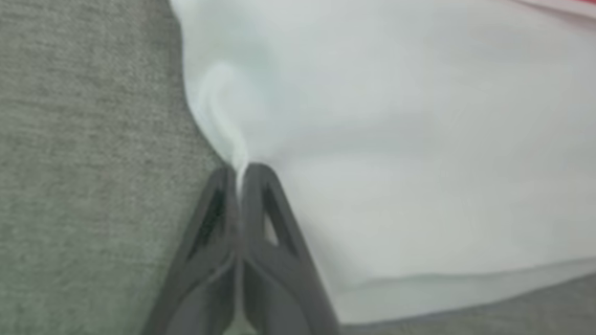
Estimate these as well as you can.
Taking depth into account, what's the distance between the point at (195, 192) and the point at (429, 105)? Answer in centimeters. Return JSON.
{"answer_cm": 6.0}
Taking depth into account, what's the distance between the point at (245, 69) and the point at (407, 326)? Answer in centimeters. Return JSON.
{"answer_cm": 6.4}
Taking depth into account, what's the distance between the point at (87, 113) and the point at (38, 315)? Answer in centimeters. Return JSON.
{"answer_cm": 4.0}
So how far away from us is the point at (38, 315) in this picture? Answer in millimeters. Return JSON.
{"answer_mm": 82}
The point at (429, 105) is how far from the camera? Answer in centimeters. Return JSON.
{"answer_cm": 12.3}
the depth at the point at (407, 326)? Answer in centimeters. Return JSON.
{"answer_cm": 10.4}
